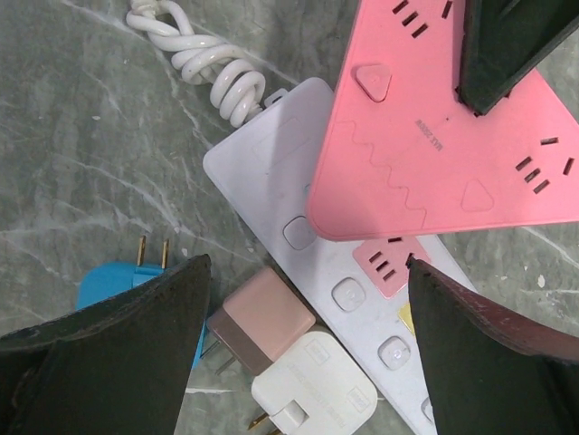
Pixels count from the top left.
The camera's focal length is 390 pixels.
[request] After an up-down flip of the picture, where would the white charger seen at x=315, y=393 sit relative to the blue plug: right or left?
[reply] right
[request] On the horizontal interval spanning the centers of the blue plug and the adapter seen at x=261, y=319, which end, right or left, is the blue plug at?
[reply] left
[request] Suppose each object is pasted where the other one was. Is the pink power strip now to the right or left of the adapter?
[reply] left
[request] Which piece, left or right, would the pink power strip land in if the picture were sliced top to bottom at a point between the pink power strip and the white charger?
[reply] right
